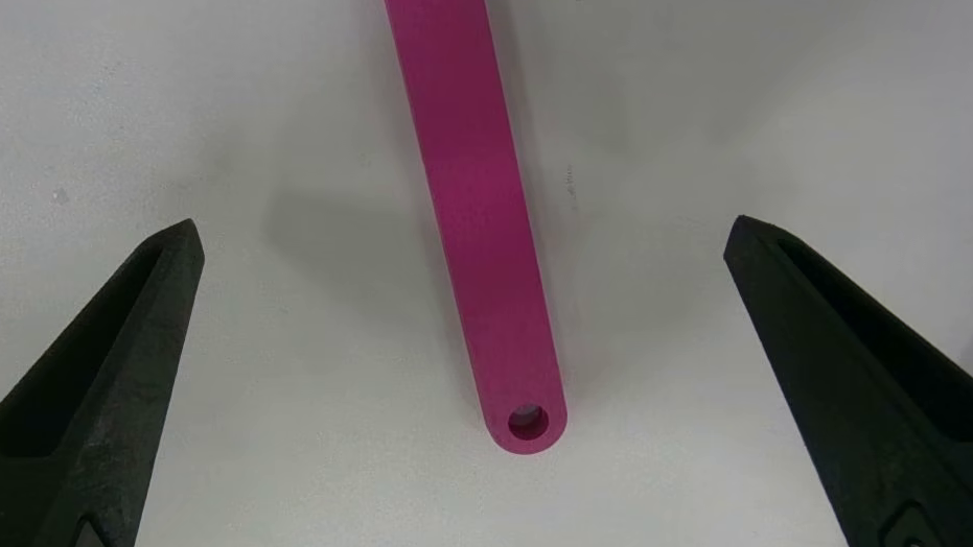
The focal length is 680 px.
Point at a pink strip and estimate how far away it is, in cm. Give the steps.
Pixel: (455, 101)
Endpoints: (428, 179), (515, 158)
Size in pixels = sqrt((515 - 428)**2 + (179 - 158)**2) = 89 px
Real size ~ 1.8 cm
Depth = focal length * real size / size in pixels = 680 * 1.8 / 89 = 13.8 cm
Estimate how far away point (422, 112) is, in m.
0.129
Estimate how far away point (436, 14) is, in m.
0.124
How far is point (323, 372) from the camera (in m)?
0.151
